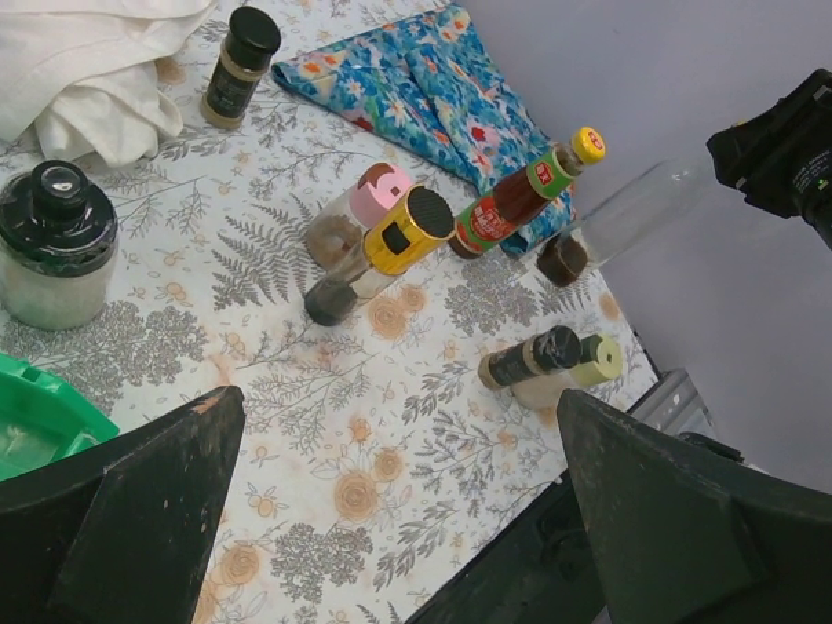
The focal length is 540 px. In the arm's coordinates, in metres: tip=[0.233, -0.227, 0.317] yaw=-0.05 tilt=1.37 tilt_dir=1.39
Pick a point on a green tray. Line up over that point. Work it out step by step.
Green tray: at (35, 420)
Where the gripper would land: (166, 516)
Offset right in the image ≈ -0.091 m
Offset up in the image ≈ 0.047 m
Image right, in the arm's axes = (cos(yaw), sin(yaw)) = (cos(-0.05), sin(-0.05)) = (0.999, -0.050)
Image up, in the arm's axes = (-sin(yaw), cos(yaw)) = (0.050, 0.999)
Move = offset right × image right + offset up × image up = -0.091 × (0.999, -0.050) + 0.047 × (0.050, 0.999) = (-0.089, 0.052) m
Goal = tip + move = (0.233, -0.227) + (-0.089, 0.052) = (0.144, -0.175) m
Distance to move = √((-0.089)² + 0.052²) = 0.103 m
Lined up to begin with (within 0.02 m)? 0.103 ≥ 0.02, so no
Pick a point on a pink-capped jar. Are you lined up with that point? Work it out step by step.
Pink-capped jar: at (340, 223)
Where the gripper would land: (166, 516)
Offset right in the image ≈ 0.082 m
Offset up in the image ≈ 0.239 m
Image right, in the arm's axes = (cos(yaw), sin(yaw)) = (cos(-0.05), sin(-0.05)) = (0.999, -0.050)
Image up, in the arm's axes = (-sin(yaw), cos(yaw)) = (0.050, 0.999)
Move = offset right × image right + offset up × image up = 0.082 × (0.999, -0.050) + 0.239 × (0.050, 0.999) = (0.094, 0.235) m
Goal = tip + move = (0.233, -0.227) + (0.094, 0.235) = (0.327, 0.008) m
Distance to move = √(0.094² + 0.235²) = 0.253 m
Lined up (within 0.02 m)? 0.253 ≥ 0.02, so no
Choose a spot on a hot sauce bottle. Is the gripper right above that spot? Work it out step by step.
Hot sauce bottle: at (521, 196)
Where the gripper would land: (166, 516)
Offset right in the image ≈ 0.241 m
Offset up in the image ≈ 0.302 m
Image right, in the arm's axes = (cos(yaw), sin(yaw)) = (cos(-0.05), sin(-0.05)) = (0.999, -0.050)
Image up, in the arm's axes = (-sin(yaw), cos(yaw)) = (0.050, 0.999)
Move = offset right × image right + offset up × image up = 0.241 × (0.999, -0.050) + 0.302 × (0.050, 0.999) = (0.256, 0.290) m
Goal = tip + move = (0.233, -0.227) + (0.256, 0.290) = (0.489, 0.063) m
Distance to move = √(0.256² + 0.290²) = 0.387 m
Lined up (within 0.02 m)? 0.387 ≥ 0.02, so no
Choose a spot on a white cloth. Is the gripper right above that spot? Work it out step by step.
White cloth: at (65, 65)
Where the gripper would land: (166, 516)
Offset right in the image ≈ -0.137 m
Offset up in the image ≈ 0.278 m
Image right, in the arm's axes = (cos(yaw), sin(yaw)) = (cos(-0.05), sin(-0.05)) = (0.999, -0.050)
Image up, in the arm's axes = (-sin(yaw), cos(yaw)) = (0.050, 0.999)
Move = offset right × image right + offset up × image up = -0.137 × (0.999, -0.050) + 0.278 × (0.050, 0.999) = (-0.123, 0.285) m
Goal = tip + move = (0.233, -0.227) + (-0.123, 0.285) = (0.110, 0.058) m
Distance to move = √((-0.123)² + 0.285²) = 0.310 m
Lined up (within 0.02 m)? 0.310 ≥ 0.02, so no
